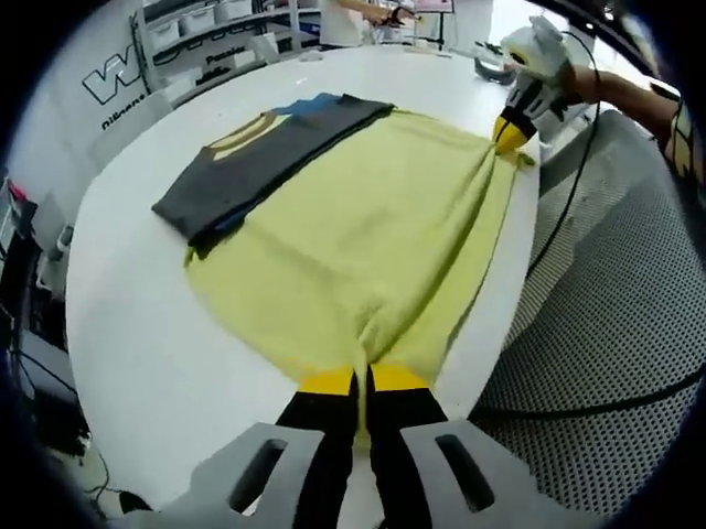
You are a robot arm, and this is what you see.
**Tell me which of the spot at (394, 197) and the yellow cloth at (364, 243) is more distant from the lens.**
spot at (394, 197)

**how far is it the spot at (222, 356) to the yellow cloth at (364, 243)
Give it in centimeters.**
12.8

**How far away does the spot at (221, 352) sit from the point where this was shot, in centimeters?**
13.0

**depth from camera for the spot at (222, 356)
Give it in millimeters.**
129

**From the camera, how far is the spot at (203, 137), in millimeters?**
317

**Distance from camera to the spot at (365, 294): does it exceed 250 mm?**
nope

